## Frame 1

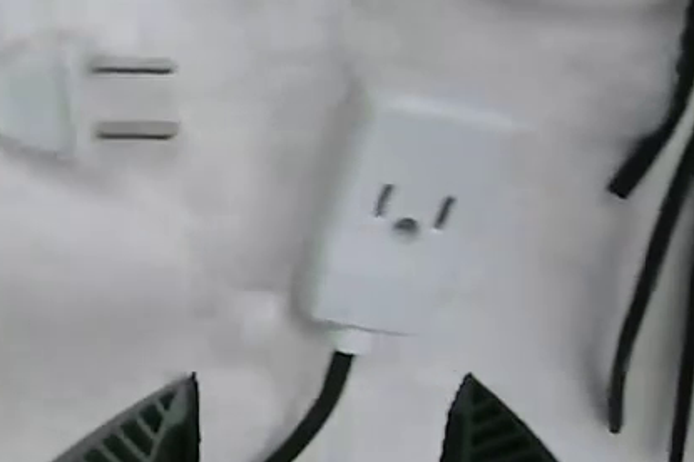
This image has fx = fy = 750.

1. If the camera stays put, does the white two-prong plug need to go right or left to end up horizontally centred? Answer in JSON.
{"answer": "right"}
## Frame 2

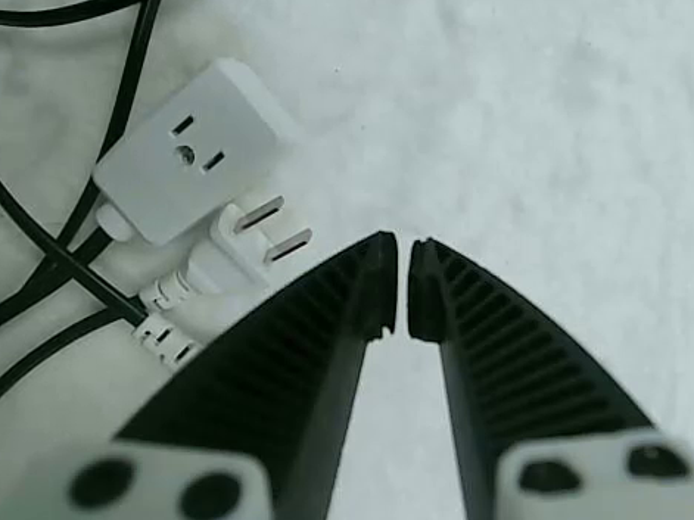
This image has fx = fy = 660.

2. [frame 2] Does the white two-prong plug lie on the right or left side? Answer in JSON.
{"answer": "left"}
